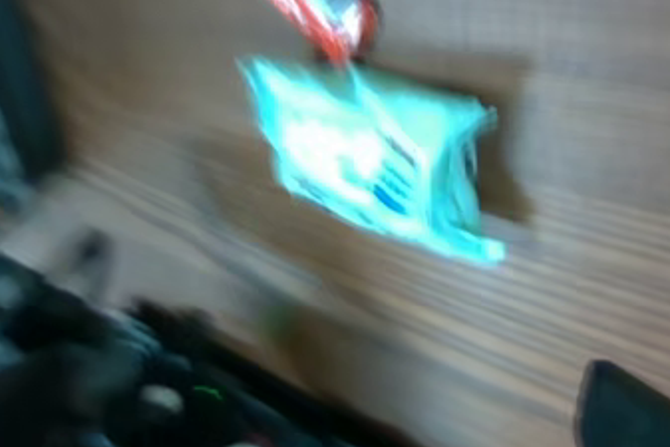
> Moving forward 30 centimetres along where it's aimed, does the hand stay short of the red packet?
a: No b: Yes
a: No
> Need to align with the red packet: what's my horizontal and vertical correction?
0.4 centimetres to the right, 1.3 centimetres up
